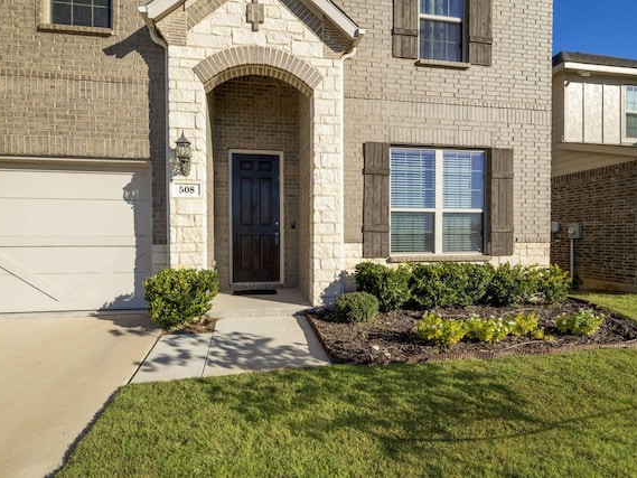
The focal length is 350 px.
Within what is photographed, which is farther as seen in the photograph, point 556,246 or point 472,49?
point 556,246

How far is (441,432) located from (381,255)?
3.52 m

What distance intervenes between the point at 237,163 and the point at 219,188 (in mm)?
596

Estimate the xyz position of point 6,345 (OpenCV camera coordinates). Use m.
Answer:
(-3.79, 1.29, 4.10)

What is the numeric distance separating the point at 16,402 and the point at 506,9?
28.4 ft

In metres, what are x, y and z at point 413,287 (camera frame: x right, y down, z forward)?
(1.47, 0.75, 5.40)

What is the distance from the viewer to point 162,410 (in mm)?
2652

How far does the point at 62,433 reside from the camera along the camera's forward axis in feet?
8.06

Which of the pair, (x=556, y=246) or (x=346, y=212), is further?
(x=556, y=246)

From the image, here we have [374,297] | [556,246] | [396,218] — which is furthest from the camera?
[556,246]

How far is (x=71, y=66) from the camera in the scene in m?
5.00

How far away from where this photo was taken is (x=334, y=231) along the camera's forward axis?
5.38m

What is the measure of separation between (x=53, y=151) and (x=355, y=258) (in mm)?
4859

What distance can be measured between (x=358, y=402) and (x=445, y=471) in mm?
842

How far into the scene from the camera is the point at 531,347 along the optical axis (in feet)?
13.1

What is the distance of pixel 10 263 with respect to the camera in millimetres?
5091

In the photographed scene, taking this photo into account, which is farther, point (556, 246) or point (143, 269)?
point (556, 246)

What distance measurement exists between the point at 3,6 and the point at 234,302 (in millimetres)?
5437

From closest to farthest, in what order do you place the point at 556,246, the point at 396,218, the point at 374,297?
the point at 374,297 < the point at 396,218 < the point at 556,246

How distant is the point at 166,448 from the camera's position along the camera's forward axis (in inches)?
87.9

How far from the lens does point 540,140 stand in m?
6.37

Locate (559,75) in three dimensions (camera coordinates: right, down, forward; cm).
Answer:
(629, -428, 922)

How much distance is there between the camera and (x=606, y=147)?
7652 millimetres
